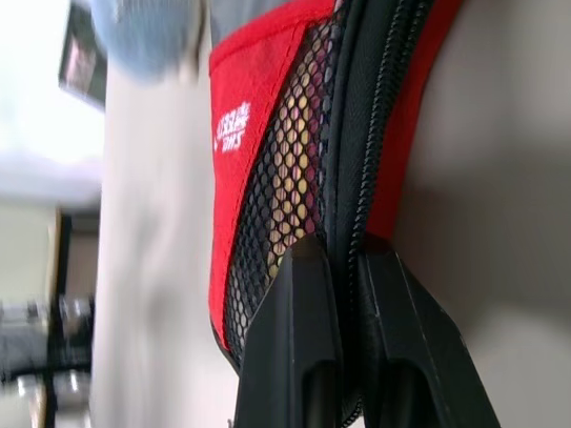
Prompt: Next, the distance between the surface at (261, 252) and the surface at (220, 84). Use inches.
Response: The direct distance between the surface at (261, 252) and the surface at (220, 84) works out to 3.0 inches.

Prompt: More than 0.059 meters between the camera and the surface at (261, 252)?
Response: yes

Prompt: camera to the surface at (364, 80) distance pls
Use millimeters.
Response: Seen from the camera, the surface at (364, 80) lies at a depth of 80 millimeters.

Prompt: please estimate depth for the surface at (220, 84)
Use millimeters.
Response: The camera sees the surface at (220, 84) at a depth of 165 millimeters.

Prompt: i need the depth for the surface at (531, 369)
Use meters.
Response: The surface at (531, 369) appears at a camera distance of 0.087 meters.

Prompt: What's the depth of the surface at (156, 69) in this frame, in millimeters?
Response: The distance from the camera to the surface at (156, 69) is 288 millimeters.

